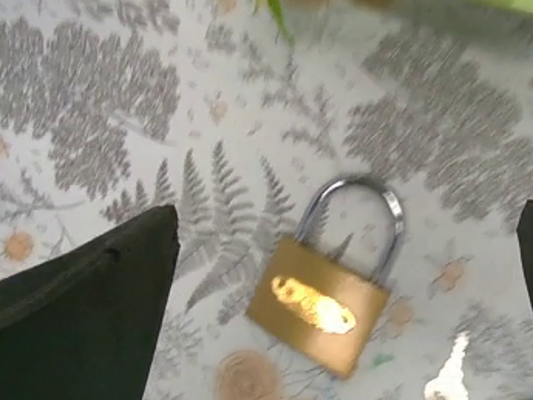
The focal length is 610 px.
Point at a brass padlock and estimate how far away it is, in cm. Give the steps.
Location: (311, 301)
Edge pixels: (295, 348), (378, 183)
Size in the image = √((378 - 295)² + (348 - 183)²) = 185 px
Actual size ≈ 9.9 cm
Depth = focal length × actual size / size in the image = 610 × 9.9 / 185 = 32.6 cm
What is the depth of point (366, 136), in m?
0.340
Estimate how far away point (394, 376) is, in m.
0.326
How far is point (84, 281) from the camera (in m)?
0.098
